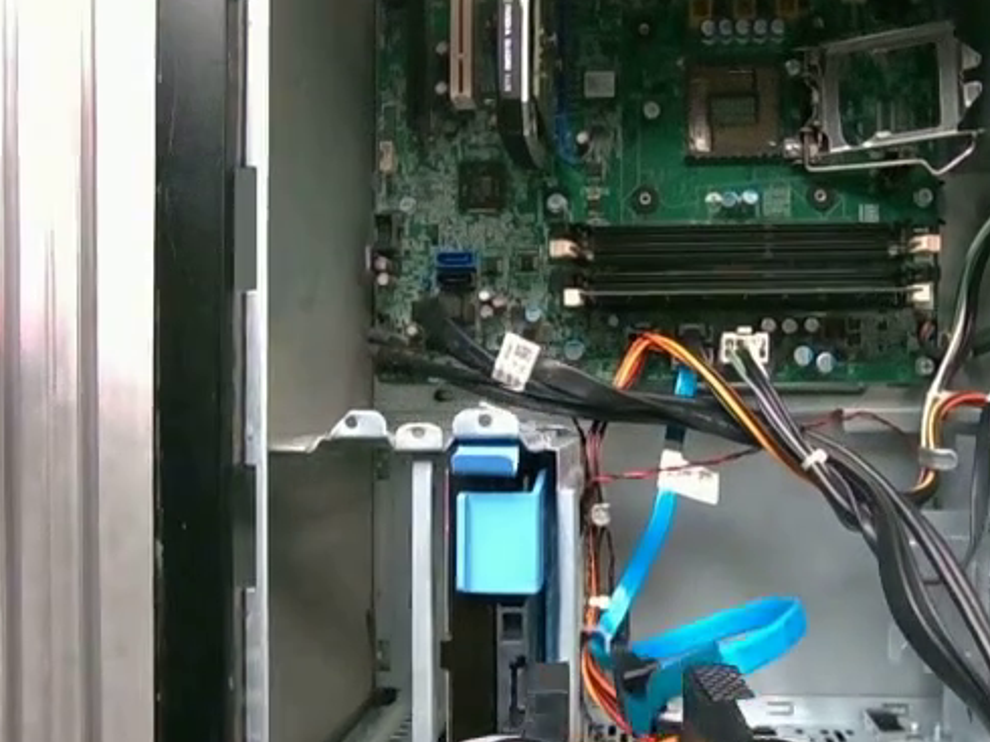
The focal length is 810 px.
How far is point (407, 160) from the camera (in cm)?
35.7
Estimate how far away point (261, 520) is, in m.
0.205
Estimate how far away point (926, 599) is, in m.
0.243
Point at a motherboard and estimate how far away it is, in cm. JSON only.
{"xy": [671, 114], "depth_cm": 34.9}
